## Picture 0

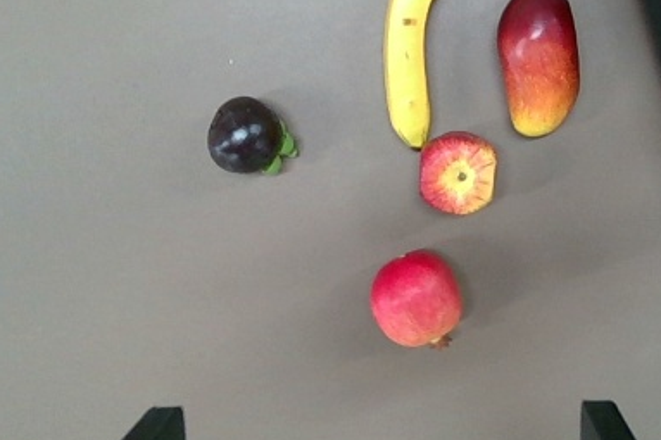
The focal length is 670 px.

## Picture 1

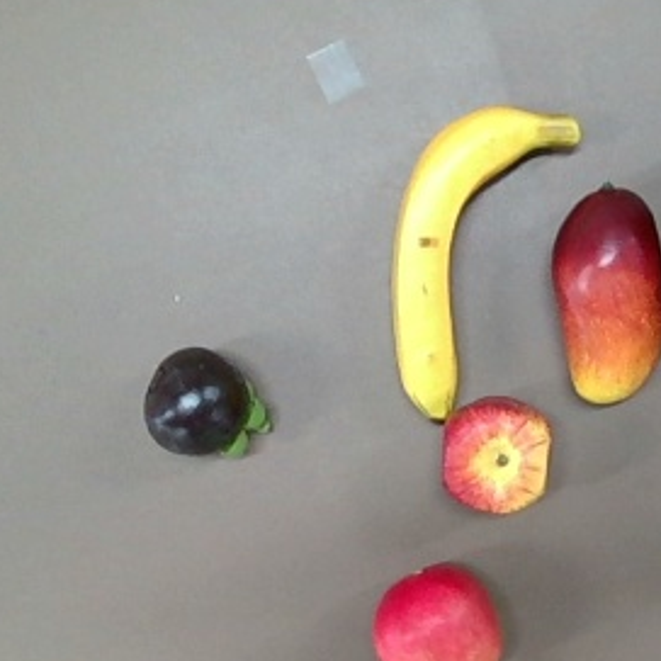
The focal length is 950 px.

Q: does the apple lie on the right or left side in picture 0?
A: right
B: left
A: A
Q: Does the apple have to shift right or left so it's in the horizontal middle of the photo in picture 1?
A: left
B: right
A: A
